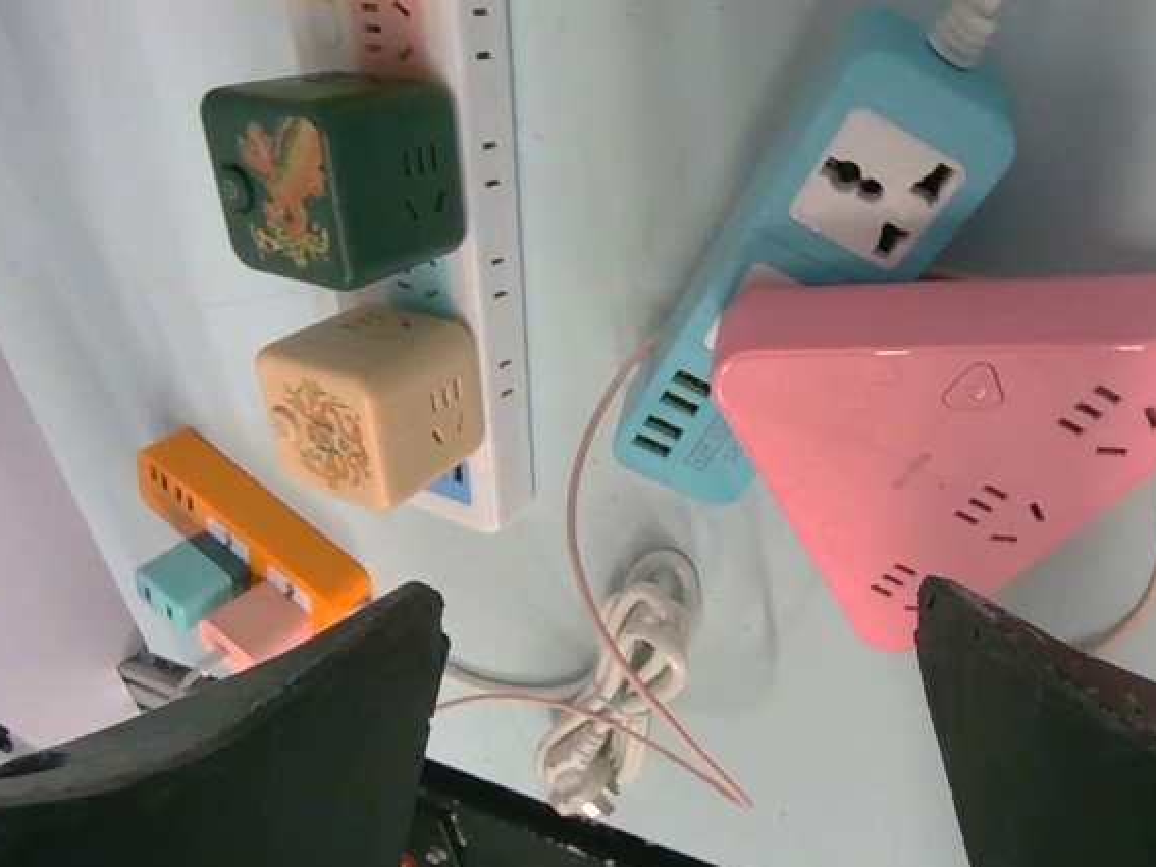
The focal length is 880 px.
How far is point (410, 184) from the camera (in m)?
0.281
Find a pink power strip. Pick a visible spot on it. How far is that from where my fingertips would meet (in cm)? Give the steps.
Where the fingertips would meet: at (679, 594), depth ≈ 14.9 cm
Pink power strip: at (953, 413), depth ≈ 23.1 cm
Forward = object depth - fingertip depth = 23.1 - 14.9 = 8.2 cm
Right of the fingertips ≈ 7.2 cm
Down from the fingertips ≈ -3.8 cm
Straight-line distance = √(forward² + right² + down²) = √(8.2² + 7.2² + (-3.8)²) = 11.6 cm
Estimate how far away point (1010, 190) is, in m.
0.247
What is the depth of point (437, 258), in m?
0.304
